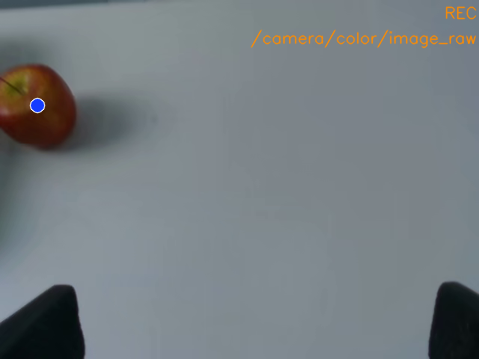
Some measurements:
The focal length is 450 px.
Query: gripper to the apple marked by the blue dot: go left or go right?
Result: Looks like left.
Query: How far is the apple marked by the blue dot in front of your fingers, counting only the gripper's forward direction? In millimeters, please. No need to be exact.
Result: Roughly 346mm.
